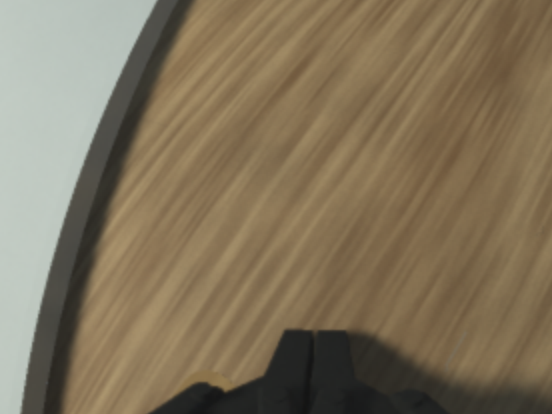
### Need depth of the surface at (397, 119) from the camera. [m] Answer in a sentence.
The surface at (397, 119) sits 0.133 metres from the camera.

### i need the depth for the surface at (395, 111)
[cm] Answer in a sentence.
The depth of the surface at (395, 111) is 13.4 centimetres.

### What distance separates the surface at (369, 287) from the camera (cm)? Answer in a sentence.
The camera is separated from the surface at (369, 287) by 11.9 centimetres.

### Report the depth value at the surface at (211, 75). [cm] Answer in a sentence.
From the viewpoint of this photo, the surface at (211, 75) is 15.1 centimetres away.

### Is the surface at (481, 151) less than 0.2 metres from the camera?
Yes.

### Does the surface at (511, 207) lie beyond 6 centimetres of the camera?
Yes.

